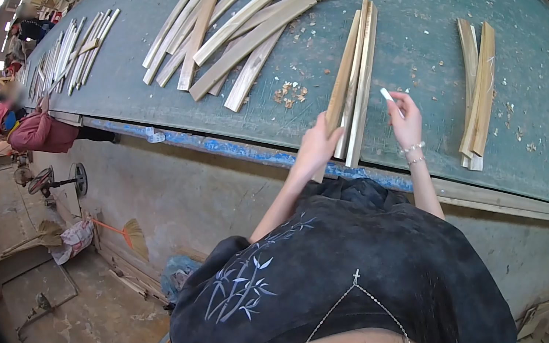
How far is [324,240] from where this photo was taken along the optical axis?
19.5 cm

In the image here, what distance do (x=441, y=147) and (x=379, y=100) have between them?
0.645 ft

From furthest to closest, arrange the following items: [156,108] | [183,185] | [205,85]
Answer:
[183,185] → [156,108] → [205,85]

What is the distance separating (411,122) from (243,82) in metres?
0.41

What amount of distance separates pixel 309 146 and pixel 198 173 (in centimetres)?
131.7

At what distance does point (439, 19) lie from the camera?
15.19 inches

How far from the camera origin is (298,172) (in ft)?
1.20

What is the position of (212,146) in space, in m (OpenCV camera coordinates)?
(-0.178, -0.070, 0.632)

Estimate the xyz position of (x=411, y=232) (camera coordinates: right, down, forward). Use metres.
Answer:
(0.136, 0.064, 0.192)

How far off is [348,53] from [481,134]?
0.36 m

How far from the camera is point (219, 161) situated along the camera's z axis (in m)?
1.47

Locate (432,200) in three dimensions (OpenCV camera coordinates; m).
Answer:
(0.264, 0.053, 0.314)

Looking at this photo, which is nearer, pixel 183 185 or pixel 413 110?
pixel 413 110

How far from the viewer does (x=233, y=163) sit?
1430mm

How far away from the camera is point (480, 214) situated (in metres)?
1.09

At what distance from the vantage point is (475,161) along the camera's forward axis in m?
0.38

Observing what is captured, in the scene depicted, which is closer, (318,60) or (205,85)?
(318,60)

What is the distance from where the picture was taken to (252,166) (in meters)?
1.40

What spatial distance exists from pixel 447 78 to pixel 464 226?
120.1cm

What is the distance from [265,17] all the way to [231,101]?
0.24 meters

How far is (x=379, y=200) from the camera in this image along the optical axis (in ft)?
1.32

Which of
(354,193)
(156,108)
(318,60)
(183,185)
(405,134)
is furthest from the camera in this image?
(183,185)
